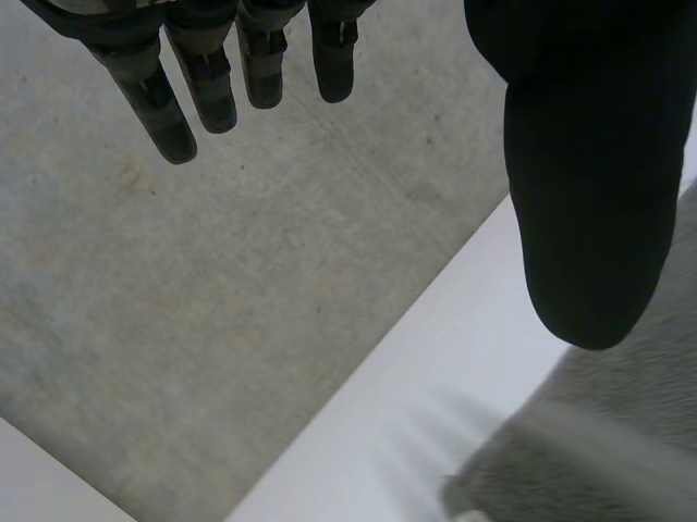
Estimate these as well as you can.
How much distance separates the camera from the surface at [280, 119]?
A: 109.5 cm
B: 61.0 cm
B
Less than 30 cm between the lens and the surface at [257, 487]?
A: No
B: Yes
A
How long would a straight line from the surface at [386, 260] to the surface at [280, 119] be?
A: 13.6 cm
B: 48.1 cm
C: 25.6 cm
C
please estimate depth for the surface at [386, 260]
A: 106.7 cm
B: 64.1 cm
B
In terms of depth, which comes first from the camera: the surface at [396, 228] or the surface at [93, 235]?
A: the surface at [396, 228]
B: the surface at [93, 235]
B
